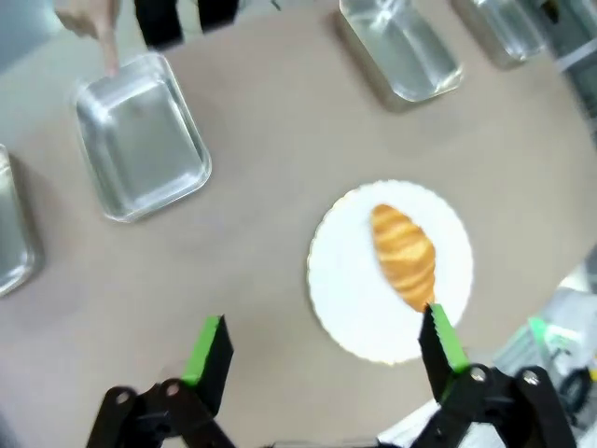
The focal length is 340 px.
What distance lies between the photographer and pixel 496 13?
1.623ft

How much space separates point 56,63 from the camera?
1.210 metres

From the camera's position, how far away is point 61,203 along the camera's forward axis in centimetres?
35.7

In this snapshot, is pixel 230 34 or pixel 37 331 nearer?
pixel 37 331

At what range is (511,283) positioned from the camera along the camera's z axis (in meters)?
0.443

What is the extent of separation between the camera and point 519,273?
447 mm

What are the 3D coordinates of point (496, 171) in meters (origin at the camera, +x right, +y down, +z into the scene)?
(0.306, -0.089, 0.456)

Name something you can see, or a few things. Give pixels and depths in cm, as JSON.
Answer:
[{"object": "bread", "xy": [403, 255], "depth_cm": 37.1}, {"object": "container", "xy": [141, 140], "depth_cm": 38.0}]

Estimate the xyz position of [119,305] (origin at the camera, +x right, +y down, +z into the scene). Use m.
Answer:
(-0.214, 0.092, 0.361)

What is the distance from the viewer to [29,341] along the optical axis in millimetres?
332

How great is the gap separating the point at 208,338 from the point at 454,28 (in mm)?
609

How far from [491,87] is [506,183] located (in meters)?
0.170

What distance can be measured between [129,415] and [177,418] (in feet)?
0.054

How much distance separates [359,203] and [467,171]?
0.186 metres

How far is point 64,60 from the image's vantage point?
121.8 centimetres

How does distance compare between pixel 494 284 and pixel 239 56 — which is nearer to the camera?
pixel 239 56

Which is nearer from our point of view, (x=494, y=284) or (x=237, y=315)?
(x=237, y=315)

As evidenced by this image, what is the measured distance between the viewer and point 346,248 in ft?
1.309
